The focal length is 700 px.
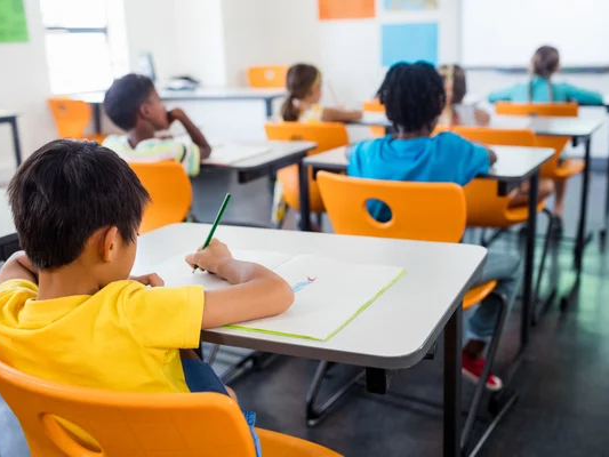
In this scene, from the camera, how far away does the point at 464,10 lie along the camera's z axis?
6.58 m

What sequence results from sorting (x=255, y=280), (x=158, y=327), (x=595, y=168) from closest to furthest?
1. (x=158, y=327)
2. (x=255, y=280)
3. (x=595, y=168)

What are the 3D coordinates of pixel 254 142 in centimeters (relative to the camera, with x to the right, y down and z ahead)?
(-23, -39, 319)

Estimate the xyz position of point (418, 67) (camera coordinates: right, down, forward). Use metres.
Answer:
(0.36, -0.50, 2.19)

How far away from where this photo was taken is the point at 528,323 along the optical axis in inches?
101

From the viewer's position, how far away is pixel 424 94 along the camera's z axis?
2.17m

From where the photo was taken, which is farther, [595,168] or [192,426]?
[595,168]

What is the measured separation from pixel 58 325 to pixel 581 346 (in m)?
2.19

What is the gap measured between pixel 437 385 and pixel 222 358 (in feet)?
2.69

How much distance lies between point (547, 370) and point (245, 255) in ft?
4.81

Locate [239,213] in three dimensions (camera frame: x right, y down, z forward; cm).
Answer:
(-45, -11, 489)

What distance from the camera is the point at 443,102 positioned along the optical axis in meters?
2.23

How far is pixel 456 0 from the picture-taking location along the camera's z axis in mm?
6594

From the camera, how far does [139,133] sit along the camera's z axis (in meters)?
2.76

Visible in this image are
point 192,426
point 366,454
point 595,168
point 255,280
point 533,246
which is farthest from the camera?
point 595,168

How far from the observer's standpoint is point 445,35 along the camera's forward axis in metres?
6.73

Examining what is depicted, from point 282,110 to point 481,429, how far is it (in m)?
2.19

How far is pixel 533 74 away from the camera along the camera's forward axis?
4.37m

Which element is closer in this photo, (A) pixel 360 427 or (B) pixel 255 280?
(B) pixel 255 280

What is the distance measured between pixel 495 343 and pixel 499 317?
8 centimetres

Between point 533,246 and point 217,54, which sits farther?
point 217,54

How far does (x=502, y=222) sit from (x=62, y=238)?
209cm

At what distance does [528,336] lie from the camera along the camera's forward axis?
2.65m
